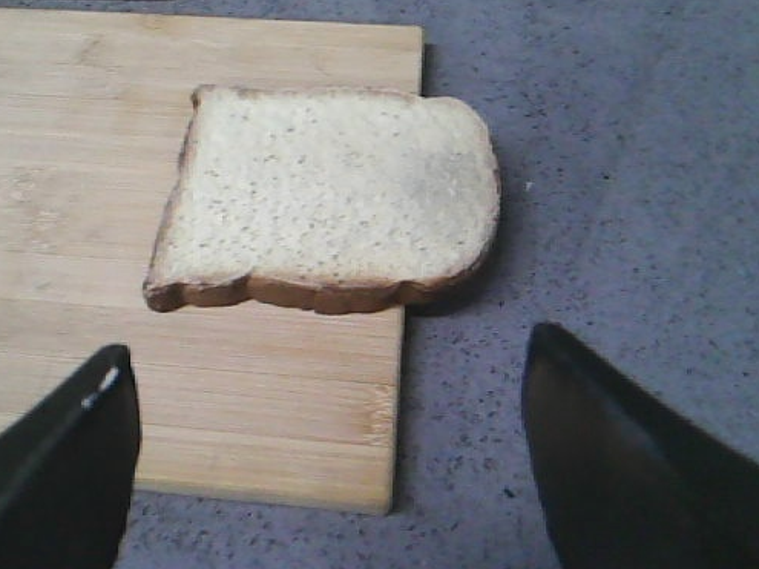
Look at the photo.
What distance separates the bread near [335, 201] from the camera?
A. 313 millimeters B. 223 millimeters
A
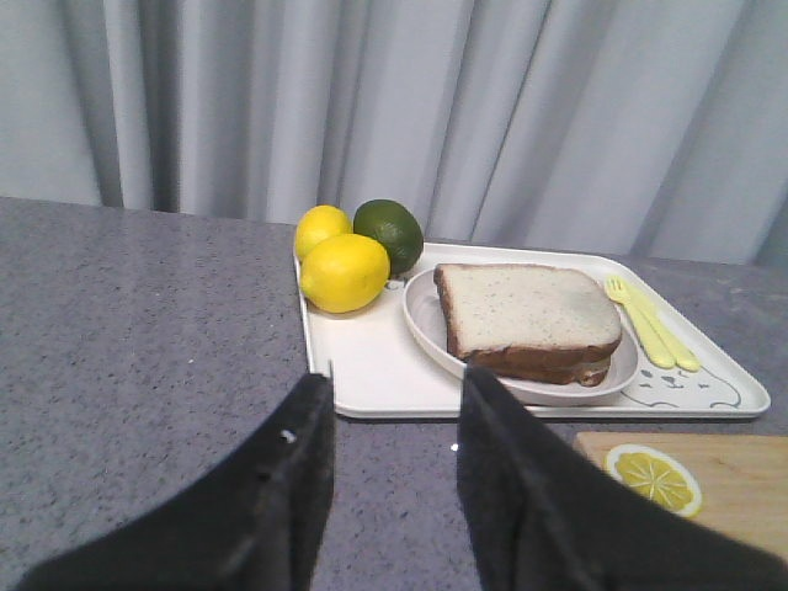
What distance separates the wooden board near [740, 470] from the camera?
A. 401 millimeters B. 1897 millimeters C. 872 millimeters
A
